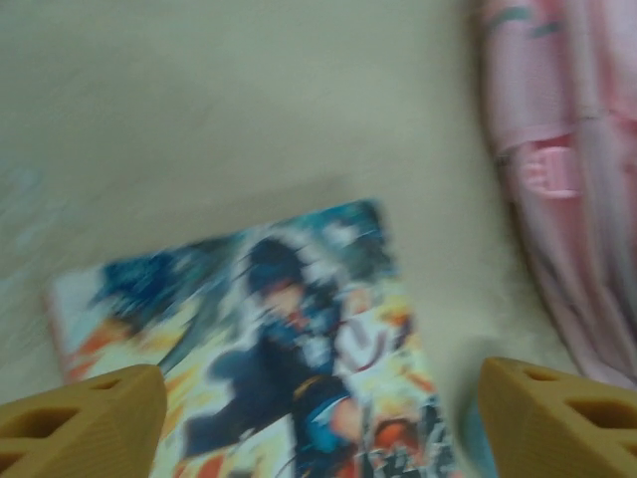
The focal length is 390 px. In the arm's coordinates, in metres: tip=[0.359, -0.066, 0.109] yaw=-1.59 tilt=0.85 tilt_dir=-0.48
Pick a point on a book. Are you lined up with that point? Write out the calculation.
Book: at (270, 330)
Spot straight below the gripper: (238, 370)
Offset right in the picture ~ 0.013 m
Offset up in the picture ~ 0.016 m
Picture right, in the arm's axes = (cos(yaw), sin(yaw)) = (cos(-1.59), sin(-1.59)) = (-0.019, -1.000)
Picture up, in the arm's axes = (-sin(yaw), cos(yaw)) = (1.000, -0.019)
Move = offset right * picture right + offset up * picture up = 0.013 * (-0.019, -1.000) + 0.016 * (1.000, -0.019) = (0.016, -0.013) m
Goal = tip + move = (0.359, -0.066) + (0.016, -0.013) = (0.375, -0.079) m
Length of the move = sqrt(0.016**2 + (-0.013)**2) = 0.021 m
Lined up (within 0.02 m)? 0.021 >= 0.02, so no
